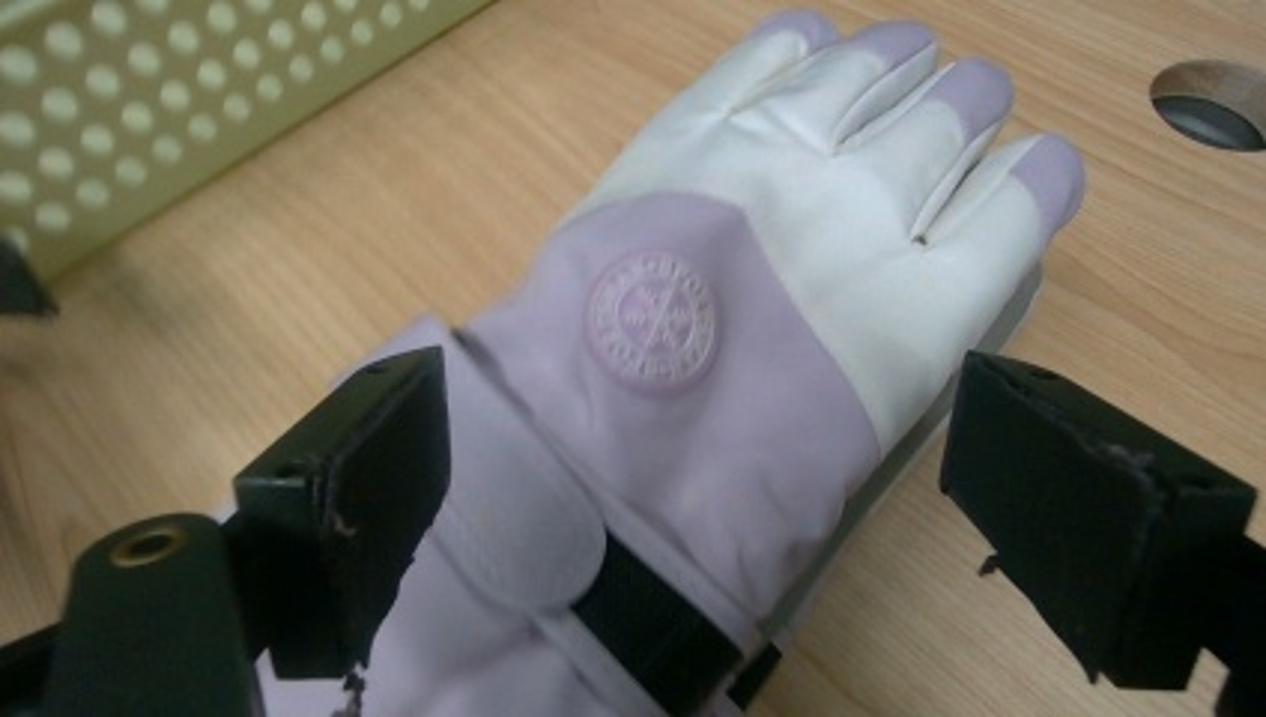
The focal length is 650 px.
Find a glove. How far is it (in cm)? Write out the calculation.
Pixel: (798, 246)
Edge pixels: (530, 279), (843, 505)
Apparent size = sqrt((843 - 530)^2 + (505 - 279)^2) = 386 px
Physical size: about 8.1 cm
Distance from the camera = focal length * physical size / apparent size = 650 * 8.1 / 386 = 13.6 cm
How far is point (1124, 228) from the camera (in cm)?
22.3
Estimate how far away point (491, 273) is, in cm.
23.5
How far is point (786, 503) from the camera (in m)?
0.124
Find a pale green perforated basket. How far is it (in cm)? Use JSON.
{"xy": [150, 85], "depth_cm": 22.9}
